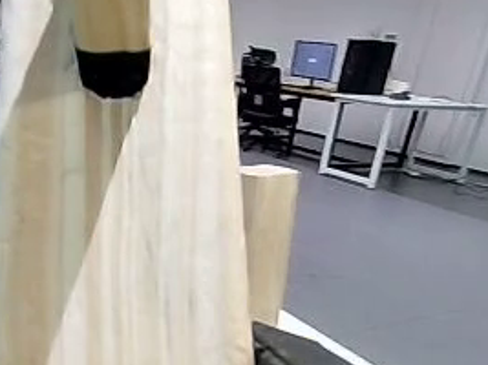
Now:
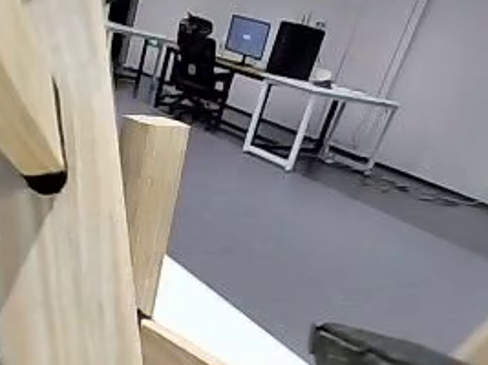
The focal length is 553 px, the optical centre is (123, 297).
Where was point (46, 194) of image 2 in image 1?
moved
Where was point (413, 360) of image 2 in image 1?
on the gripper
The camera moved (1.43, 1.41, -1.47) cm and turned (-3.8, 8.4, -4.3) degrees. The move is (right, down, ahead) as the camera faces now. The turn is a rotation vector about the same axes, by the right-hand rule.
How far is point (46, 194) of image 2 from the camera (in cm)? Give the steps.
Match in image 1: it moved, so can't triangulate
Depth ~ 12.9 cm
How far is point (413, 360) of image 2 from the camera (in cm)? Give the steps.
Match in image 1: it moves with the camera, so can't triangulate
Depth ~ 7.5 cm
